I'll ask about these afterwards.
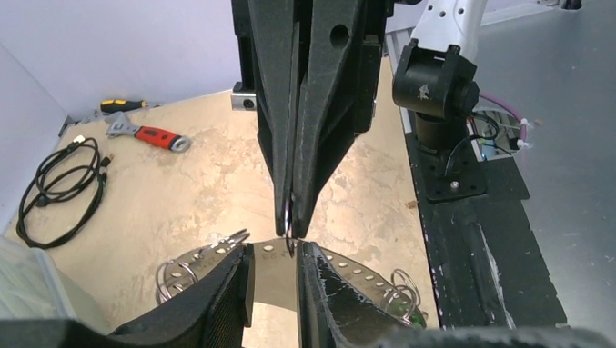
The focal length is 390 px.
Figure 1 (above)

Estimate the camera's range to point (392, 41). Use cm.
71.6 cm
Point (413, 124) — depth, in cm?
58.1 cm
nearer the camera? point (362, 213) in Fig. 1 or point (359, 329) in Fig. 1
point (359, 329) in Fig. 1
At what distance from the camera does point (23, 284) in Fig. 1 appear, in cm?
36.5 cm
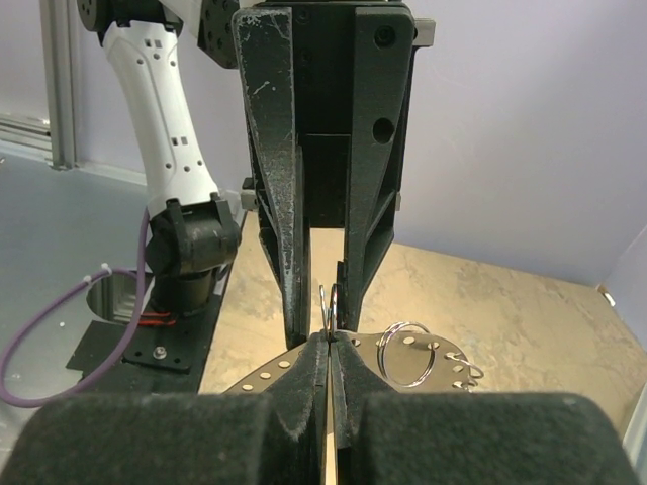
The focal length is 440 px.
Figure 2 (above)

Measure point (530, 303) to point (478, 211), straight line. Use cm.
18.8 cm
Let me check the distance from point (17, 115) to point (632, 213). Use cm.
113.8 cm
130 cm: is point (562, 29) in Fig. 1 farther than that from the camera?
no
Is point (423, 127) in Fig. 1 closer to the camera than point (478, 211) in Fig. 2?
yes
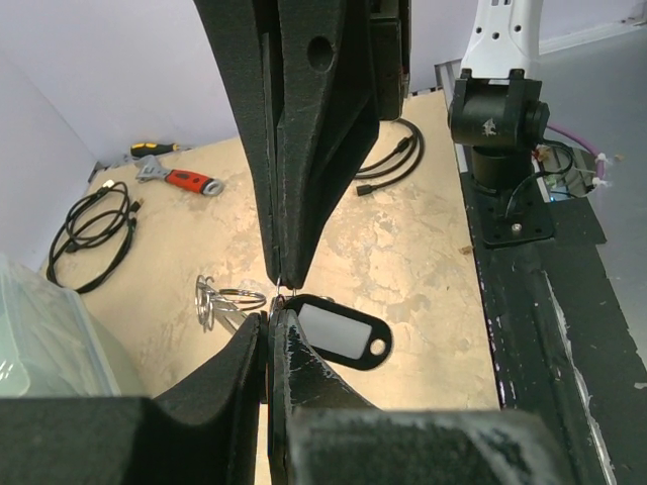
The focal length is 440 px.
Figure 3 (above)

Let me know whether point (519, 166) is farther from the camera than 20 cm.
yes
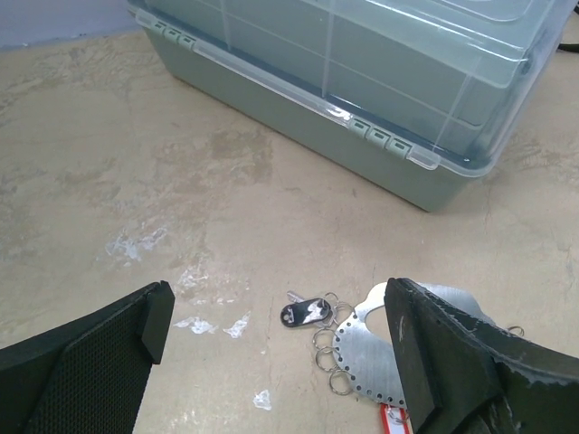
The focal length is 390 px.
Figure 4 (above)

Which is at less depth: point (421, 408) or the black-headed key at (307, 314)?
point (421, 408)
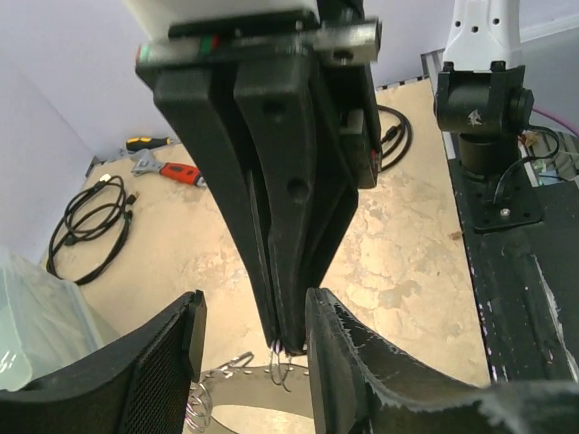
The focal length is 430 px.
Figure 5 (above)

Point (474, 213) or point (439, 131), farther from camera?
point (439, 131)
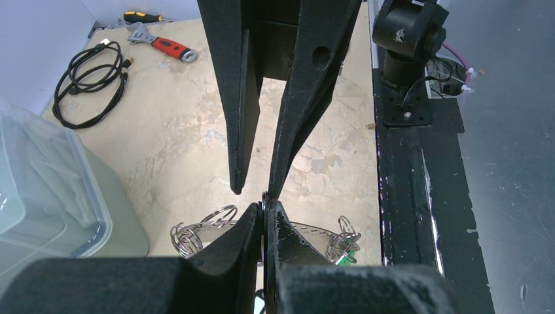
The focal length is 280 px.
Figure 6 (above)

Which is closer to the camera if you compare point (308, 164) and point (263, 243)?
point (263, 243)
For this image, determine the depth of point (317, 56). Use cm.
11.7 cm
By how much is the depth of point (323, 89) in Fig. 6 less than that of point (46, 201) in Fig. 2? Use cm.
50.9 cm
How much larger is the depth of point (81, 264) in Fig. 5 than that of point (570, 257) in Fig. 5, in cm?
29.0 cm
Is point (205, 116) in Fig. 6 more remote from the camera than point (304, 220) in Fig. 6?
yes
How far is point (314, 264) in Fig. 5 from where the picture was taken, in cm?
18.2 cm
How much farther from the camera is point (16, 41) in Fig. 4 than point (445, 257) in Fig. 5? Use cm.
10.4 cm
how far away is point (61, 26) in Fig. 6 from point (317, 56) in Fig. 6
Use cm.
85.4 cm
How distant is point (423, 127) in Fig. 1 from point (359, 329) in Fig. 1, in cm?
44.5 cm
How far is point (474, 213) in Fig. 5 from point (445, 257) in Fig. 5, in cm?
6.3 cm
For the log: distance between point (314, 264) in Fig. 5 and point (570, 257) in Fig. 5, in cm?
35.7 cm
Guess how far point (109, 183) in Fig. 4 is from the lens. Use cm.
45.8 cm
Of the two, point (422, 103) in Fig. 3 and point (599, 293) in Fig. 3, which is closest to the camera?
point (599, 293) in Fig. 3
